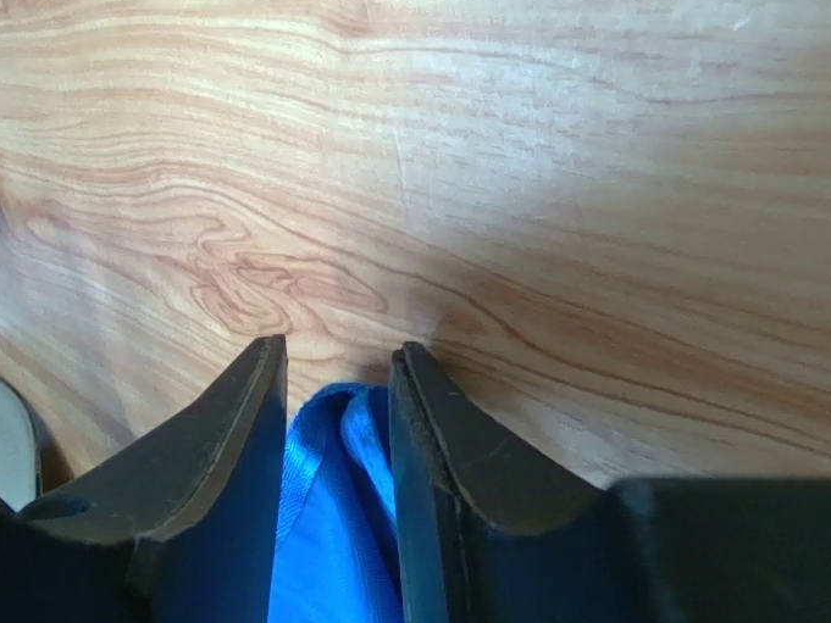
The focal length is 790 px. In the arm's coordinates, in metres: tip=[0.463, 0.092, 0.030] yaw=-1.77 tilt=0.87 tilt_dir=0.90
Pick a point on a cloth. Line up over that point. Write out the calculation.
Cloth: at (328, 482)
Going straight down, the gripper lands at: (384, 323)
Offset right in the image ≈ -0.004 m
Offset up in the image ≈ -0.036 m
Image right, in the arm's axes = (cos(yaw), sin(yaw)) = (cos(-1.77), sin(-1.77)) = (-0.198, -0.980)
Image up, in the arm's axes = (-sin(yaw), cos(yaw)) = (0.980, -0.198)
Move = offset right · image right + offset up · image up = -0.004 · (-0.198, -0.980) + (-0.036) · (0.980, -0.198) = (-0.034, 0.011) m
Target = tip + move = (0.463, 0.092) + (-0.034, 0.011) = (0.429, 0.103) m
Distance to move = √((-0.034)² + 0.011²) = 0.036 m
Lined up already (within 0.02 m)? 0.036 ≥ 0.02, so no
